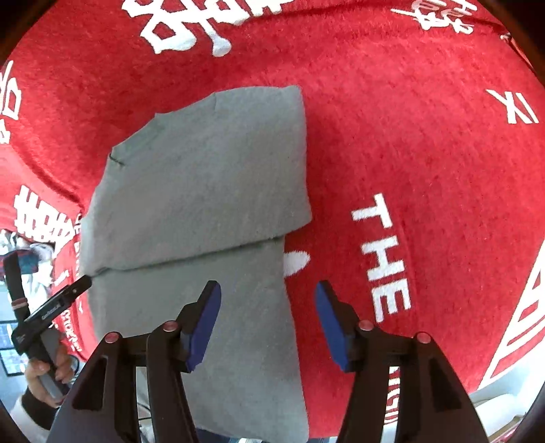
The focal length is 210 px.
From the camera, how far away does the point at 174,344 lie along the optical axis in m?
0.07

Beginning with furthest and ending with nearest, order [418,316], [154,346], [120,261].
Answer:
[120,261]
[418,316]
[154,346]

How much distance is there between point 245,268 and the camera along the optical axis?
0.15 meters

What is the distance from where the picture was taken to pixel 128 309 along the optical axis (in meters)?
0.21

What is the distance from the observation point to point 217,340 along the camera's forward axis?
15.1 centimetres

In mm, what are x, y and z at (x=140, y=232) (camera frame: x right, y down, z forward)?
(-152, 2, 217)

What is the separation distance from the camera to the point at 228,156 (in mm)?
180

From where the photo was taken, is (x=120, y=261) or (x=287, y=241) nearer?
(x=287, y=241)

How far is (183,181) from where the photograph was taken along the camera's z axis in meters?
0.20

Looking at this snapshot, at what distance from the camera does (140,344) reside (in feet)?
0.21

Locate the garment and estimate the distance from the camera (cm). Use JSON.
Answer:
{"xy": [204, 177], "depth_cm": 18.7}

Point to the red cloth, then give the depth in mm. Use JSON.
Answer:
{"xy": [426, 153], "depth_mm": 130}

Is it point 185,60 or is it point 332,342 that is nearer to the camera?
point 332,342

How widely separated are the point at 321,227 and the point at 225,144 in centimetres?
11.8

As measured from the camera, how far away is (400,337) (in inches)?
2.65

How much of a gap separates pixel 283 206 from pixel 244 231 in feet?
0.12

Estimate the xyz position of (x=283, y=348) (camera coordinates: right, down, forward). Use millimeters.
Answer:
(12, 83, 130)

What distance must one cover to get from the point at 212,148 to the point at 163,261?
0.404 feet

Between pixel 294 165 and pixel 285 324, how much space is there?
116mm
